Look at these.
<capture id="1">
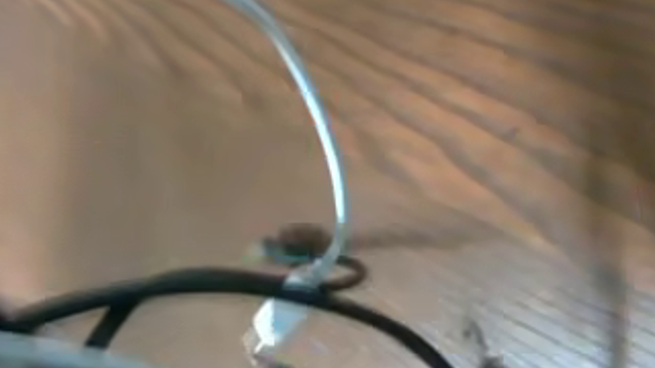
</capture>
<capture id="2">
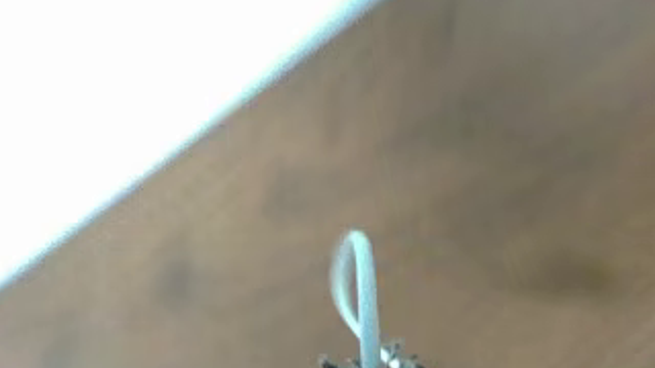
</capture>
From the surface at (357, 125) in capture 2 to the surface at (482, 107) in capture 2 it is 6.8 centimeters.
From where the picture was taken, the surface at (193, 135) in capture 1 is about 37.3 centimeters away.
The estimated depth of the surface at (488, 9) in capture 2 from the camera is 36.0 centimeters.
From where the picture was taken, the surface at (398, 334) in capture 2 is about 31.3 centimeters away.
